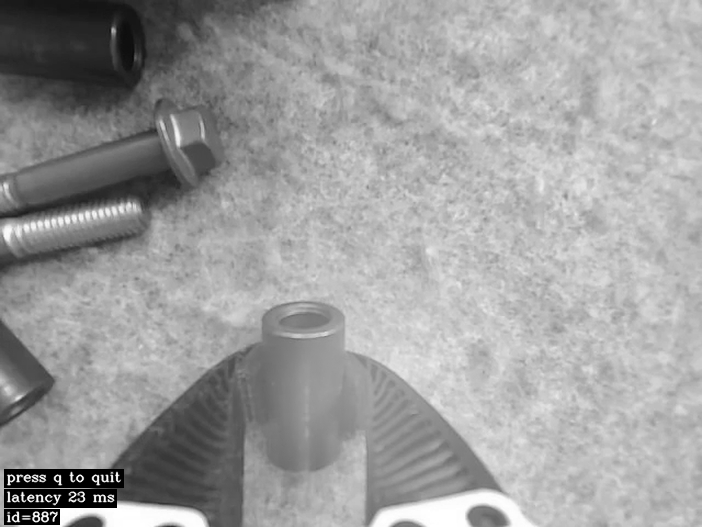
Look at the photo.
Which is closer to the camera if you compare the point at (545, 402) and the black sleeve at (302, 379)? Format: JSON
{"estimate": "black sleeve at (302, 379)"}
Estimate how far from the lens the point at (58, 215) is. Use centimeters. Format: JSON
{"estimate_cm": 12.2}
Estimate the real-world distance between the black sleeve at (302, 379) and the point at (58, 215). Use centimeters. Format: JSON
{"estimate_cm": 7.2}
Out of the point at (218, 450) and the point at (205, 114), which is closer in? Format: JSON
{"estimate": "point at (218, 450)"}
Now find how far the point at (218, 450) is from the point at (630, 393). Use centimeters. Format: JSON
{"estimate_cm": 10.8}
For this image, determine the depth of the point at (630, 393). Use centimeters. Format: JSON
{"estimate_cm": 13.4}
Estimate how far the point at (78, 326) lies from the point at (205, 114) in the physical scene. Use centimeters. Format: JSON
{"estimate_cm": 6.5}
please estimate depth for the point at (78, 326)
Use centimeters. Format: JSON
{"estimate_cm": 13.0}
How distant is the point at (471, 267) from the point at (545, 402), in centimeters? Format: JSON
{"estimate_cm": 4.1}
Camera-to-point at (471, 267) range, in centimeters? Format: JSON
{"estimate_cm": 13.3}
